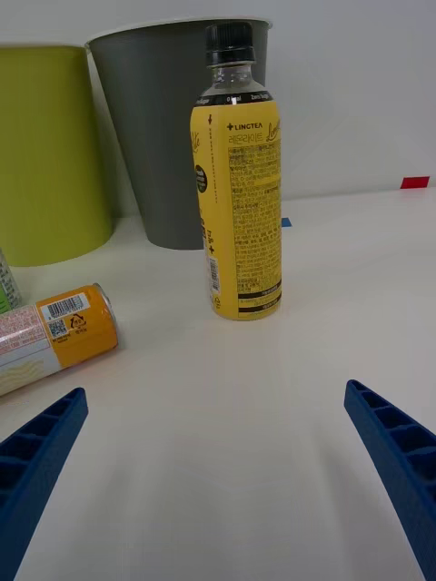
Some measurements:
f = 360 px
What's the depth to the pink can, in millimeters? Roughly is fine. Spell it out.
Two hundred thirty-nine millimetres
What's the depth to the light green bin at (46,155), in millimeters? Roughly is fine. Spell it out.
Three hundred eighty-six millimetres
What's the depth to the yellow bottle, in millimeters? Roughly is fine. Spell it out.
Two hundred thirty-five millimetres
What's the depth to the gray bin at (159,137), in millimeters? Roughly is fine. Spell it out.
Three hundred sixty-eight millimetres
